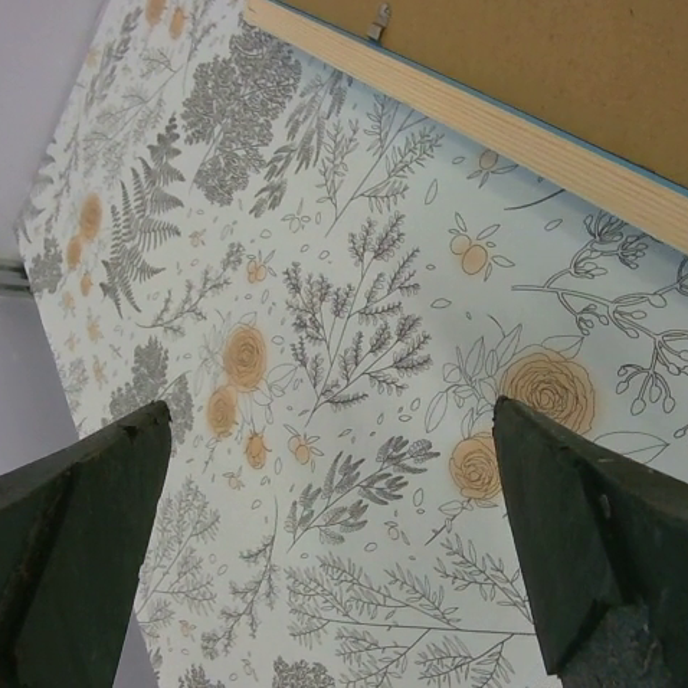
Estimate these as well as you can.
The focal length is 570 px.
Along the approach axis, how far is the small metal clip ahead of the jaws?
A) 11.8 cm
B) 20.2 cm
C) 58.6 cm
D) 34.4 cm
B

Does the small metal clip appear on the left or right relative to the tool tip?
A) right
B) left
A

